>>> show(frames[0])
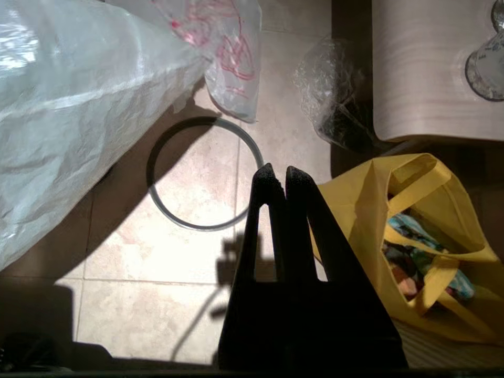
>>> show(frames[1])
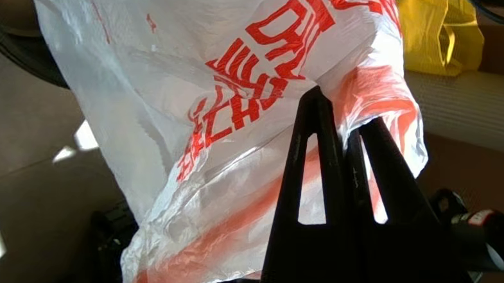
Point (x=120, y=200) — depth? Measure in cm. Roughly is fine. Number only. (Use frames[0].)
71
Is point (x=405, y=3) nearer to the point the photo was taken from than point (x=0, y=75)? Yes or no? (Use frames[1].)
No
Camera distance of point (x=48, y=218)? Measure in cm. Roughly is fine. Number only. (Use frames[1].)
68
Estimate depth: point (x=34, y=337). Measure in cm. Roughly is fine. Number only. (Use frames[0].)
65
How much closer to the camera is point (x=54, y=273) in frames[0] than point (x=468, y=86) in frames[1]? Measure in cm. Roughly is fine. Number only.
11
